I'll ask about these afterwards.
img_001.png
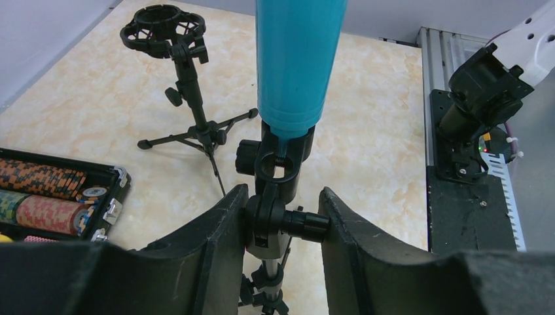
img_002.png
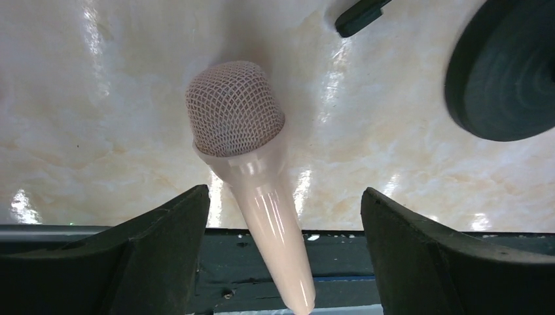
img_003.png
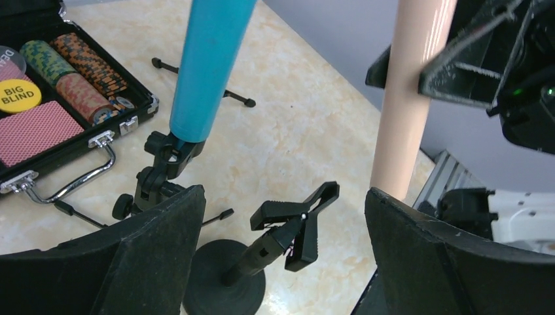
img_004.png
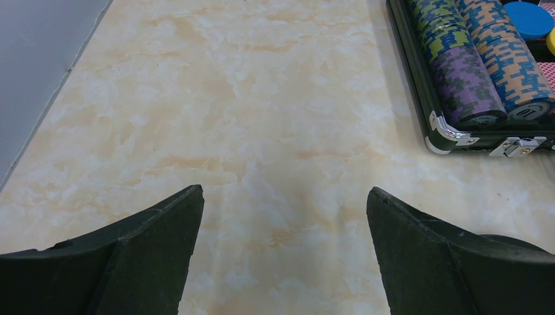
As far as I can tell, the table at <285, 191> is 224 mm from the camera.
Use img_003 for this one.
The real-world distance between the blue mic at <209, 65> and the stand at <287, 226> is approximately 116 mm.
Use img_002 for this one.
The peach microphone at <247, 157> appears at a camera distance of 126 mm.
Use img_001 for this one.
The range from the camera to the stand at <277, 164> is 137 mm.
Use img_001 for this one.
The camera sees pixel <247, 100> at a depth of 515 mm.
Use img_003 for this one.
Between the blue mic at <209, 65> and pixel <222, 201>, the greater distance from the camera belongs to pixel <222, 201>.
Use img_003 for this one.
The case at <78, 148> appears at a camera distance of 355 mm.
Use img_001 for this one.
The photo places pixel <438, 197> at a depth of 423 mm.
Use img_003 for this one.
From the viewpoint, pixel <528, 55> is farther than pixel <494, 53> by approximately 59 mm.
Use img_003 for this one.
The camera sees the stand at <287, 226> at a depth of 194 mm.
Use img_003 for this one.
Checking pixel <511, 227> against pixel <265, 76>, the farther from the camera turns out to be pixel <265, 76>.
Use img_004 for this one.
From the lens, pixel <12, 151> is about 247 mm away.
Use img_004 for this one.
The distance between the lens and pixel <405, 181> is 228 mm.
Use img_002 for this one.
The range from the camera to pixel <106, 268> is 66 mm.
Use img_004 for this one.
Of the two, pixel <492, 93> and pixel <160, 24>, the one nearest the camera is pixel <492, 93>.
